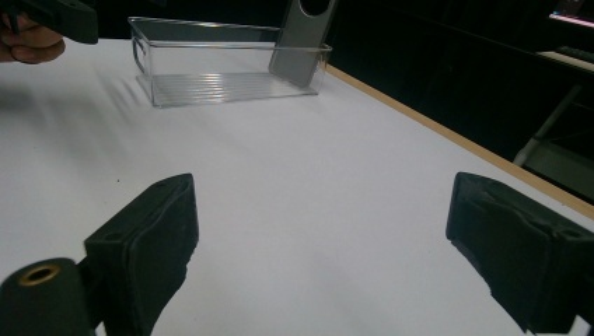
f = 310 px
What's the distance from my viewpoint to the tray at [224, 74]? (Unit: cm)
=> 37.9
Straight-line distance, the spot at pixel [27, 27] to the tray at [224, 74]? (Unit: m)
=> 0.185
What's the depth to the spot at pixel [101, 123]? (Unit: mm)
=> 303
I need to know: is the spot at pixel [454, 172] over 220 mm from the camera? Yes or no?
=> Yes.
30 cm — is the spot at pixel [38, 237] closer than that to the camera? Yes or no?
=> Yes.
